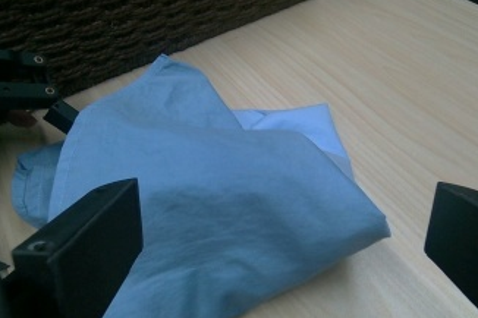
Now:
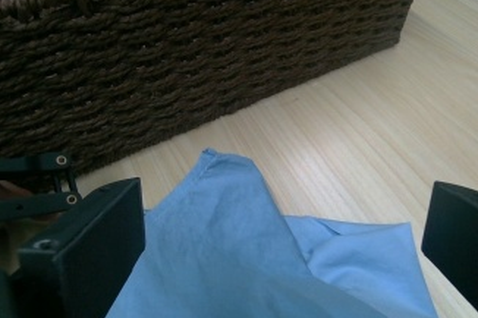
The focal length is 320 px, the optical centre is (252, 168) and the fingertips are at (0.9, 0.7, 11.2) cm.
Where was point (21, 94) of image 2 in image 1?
out of view
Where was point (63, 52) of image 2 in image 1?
out of view
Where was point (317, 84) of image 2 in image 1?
[253, 26]
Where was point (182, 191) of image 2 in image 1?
[142, 81]
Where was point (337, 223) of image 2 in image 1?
[271, 111]
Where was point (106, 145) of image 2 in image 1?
[74, 70]
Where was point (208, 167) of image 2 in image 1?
[162, 67]
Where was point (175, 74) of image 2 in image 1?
[129, 5]
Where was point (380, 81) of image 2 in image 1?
[305, 21]
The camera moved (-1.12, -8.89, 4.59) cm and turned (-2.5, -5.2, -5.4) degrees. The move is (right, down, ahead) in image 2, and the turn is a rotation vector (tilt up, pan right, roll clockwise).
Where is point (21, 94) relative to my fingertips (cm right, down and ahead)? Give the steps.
Same point in image 1: out of view, so can't triangulate
Depth by eye ≈ 17.6 cm
Right of the camera = (x − centre x) × depth ÷ focal length = (21 − 252) × 17.6 ÷ 320 = -12.7 cm
Down from the camera = (y − centre y) × depth ÷ focal length = (94 − 168) × 17.6 ÷ 320 = -4.1 cm
Offset = (right, down, depth) − fingertips = (-12.7, -4.1, 17.6) − (0.9, 0.7, 11.2) = (-13.6, -4.8, 6.4) cm
Between the fingers? no
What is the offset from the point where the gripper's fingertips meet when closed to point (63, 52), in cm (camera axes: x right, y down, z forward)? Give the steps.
Same point in image 1: out of view, so can't triangulate
Depth by eye ≈ 17.0 cm
Right of the camera = (x − centre x) × depth ÷ focal length = (63 − 252) × 17.0 ÷ 320 = -10.0 cm
Down from the camera = (y − centre y) × depth ÷ focal length = (52 − 168) × 17.0 ÷ 320 = -6.2 cm
Offset = (right, down, depth) − fingertips = (-10.0, -6.2, 17.0) − (0.9, 0.7, 11.2) = (-10.9, -6.9, 5.8) cm
Between the fingers? no
